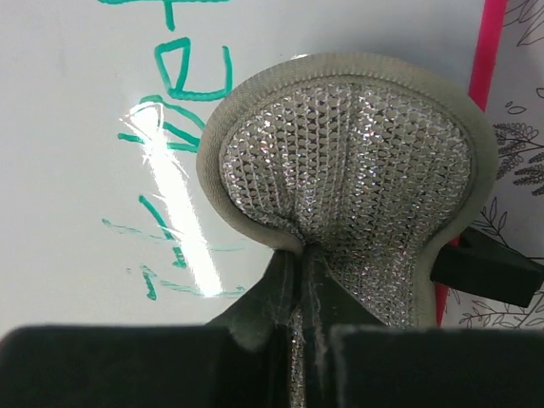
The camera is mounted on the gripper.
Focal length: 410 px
Q: From where this photo was taken, how far away is the spot at pixel 261,378?
A: 3.1 cm
B: 7.1 cm
C: 4.7 cm
D: 2.0 cm
A: C
Q: Depth estimate for the spot at pixel 104,83, please.
A: 15.8 cm
B: 105.3 cm
C: 55.9 cm
D: 29.7 cm
A: A
Q: Work out how far the spot at pixel 491,187 is from the camera's viewpoint.
A: 11.2 cm
B: 6.9 cm
A: A
Q: Depth comparison between the spot at pixel 483,144 and the spot at pixel 151,11: which is farther?
A: the spot at pixel 151,11
B: the spot at pixel 483,144
A: A
Q: In terms of distance to the camera, which is greater: the spot at pixel 281,245 or the spot at pixel 186,404?
A: the spot at pixel 186,404
B: the spot at pixel 281,245
A: B
Q: If I drew a straight line from the spot at pixel 186,404 to the spot at pixel 281,245, how long would it be?
A: 9.7 cm
B: 19.6 cm
C: 39.5 cm
D: 4.8 cm
A: A
Q: Roughly how far is the spot at pixel 483,144 from the spot at pixel 261,378 in the actual scene?
A: 9.1 cm
B: 19.3 cm
A: A
